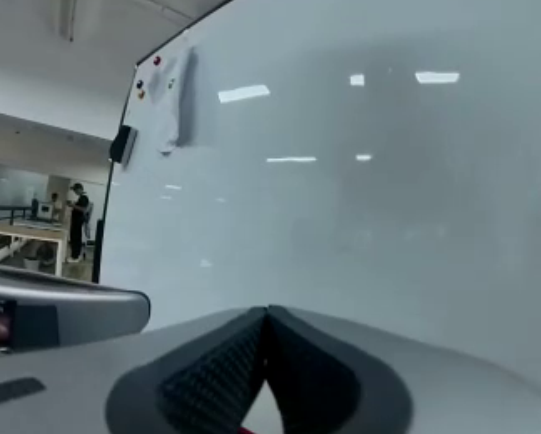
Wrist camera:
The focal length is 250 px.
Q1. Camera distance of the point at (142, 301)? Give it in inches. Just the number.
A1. 5.3

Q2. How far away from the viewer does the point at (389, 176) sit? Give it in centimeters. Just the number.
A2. 27.2

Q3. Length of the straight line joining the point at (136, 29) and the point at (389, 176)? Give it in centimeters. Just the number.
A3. 340.5

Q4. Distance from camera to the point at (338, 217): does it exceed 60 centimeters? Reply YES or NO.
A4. NO

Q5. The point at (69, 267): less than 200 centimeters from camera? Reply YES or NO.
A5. NO

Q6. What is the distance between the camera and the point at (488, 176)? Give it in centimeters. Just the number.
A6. 21.1

